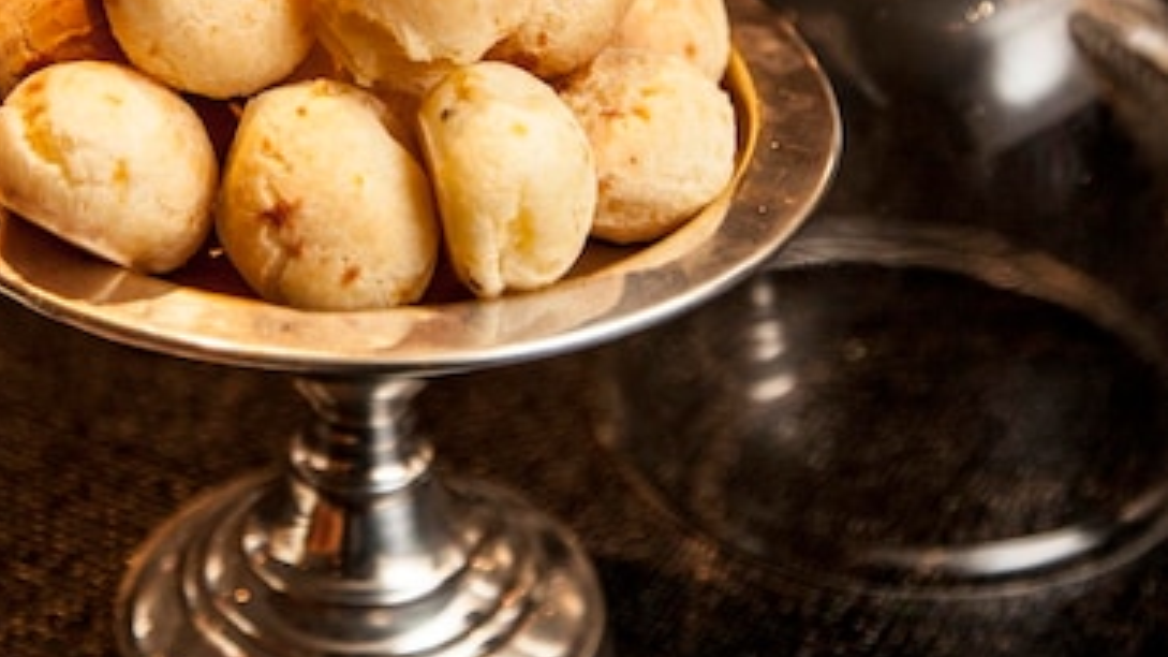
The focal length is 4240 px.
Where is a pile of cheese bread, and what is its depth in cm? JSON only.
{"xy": [342, 17], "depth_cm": 83.4}
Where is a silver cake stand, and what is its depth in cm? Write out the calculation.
Location: (358, 500)
Edges: (127, 571), (828, 178)
Span in the image = √((828 − 127)² + (571 − 178)²) = 804 px
Real span ≈ 17.5 cm
Distance from the camera = focal length × real span ÷ span in the image = 4240 × 17.5 ÷ 804 = 92.3 cm
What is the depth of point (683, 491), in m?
1.01
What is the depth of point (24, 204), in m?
0.84
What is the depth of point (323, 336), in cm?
80.7
